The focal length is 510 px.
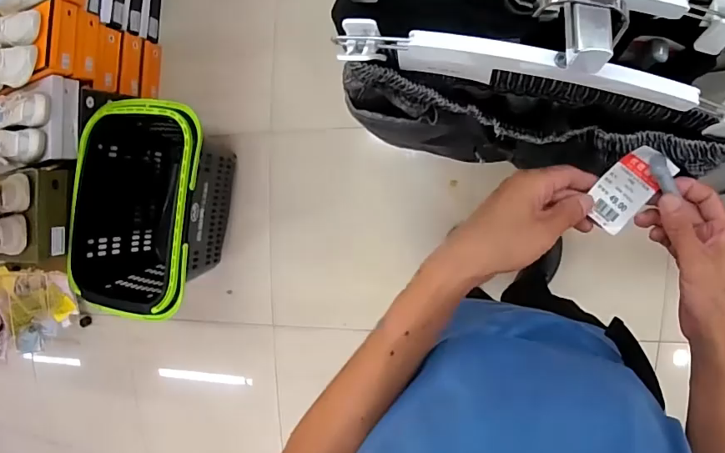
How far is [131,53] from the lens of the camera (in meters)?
1.52

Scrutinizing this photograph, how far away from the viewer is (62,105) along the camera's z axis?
1.23 meters

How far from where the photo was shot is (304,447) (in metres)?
0.39

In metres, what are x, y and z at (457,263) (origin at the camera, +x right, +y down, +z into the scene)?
(0.071, 0.027, 0.382)

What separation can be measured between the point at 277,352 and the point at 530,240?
1354 millimetres

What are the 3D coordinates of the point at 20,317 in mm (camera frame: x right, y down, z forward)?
(-1184, 255, 1455)

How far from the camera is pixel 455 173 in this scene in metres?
1.44

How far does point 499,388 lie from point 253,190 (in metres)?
1.38

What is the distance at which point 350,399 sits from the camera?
39.0 cm

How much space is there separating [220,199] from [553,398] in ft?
4.21

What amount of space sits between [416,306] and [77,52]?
1.33 metres

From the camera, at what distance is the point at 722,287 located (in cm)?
34.2

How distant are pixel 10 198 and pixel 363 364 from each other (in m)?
1.10

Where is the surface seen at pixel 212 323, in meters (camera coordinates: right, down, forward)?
(-0.513, 0.313, 1.666)

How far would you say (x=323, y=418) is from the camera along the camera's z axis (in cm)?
39.4

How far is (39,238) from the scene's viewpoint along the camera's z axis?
3.618 ft

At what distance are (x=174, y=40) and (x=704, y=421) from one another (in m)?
1.98

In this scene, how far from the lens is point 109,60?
4.666 ft
